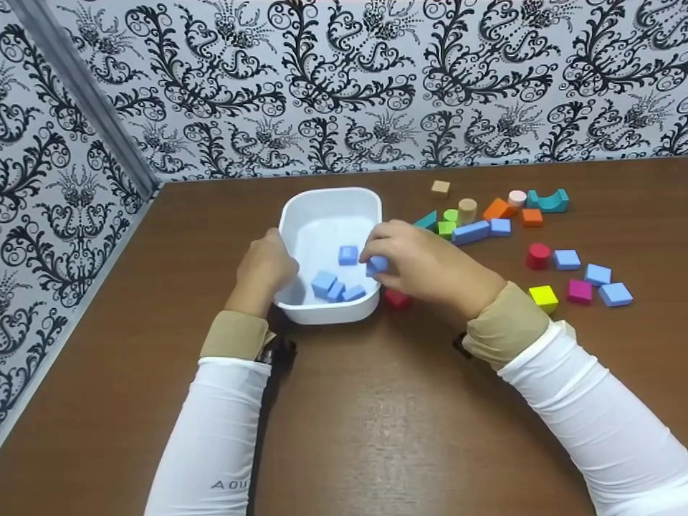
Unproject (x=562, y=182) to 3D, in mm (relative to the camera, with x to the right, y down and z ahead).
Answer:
(423, -147, 691)

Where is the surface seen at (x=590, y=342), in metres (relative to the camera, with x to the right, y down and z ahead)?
(0.330, 0.113, 0.474)

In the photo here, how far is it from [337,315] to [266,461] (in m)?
0.190

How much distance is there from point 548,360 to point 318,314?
0.950 feet

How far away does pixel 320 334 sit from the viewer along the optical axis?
0.538m

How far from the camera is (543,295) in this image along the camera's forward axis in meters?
0.493

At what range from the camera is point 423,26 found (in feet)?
1.873

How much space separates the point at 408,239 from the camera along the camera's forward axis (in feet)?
1.365

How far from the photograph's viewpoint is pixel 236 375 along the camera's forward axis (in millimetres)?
425

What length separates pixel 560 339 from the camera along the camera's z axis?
0.353 m

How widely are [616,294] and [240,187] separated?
2.421 ft

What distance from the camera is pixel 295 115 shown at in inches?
28.46

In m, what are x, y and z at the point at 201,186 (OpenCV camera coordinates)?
(-0.314, -0.158, 0.858)

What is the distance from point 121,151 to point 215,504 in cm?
71.1

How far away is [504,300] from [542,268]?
0.823 ft

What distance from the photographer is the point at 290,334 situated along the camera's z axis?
537mm

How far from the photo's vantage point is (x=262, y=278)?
1.609 ft
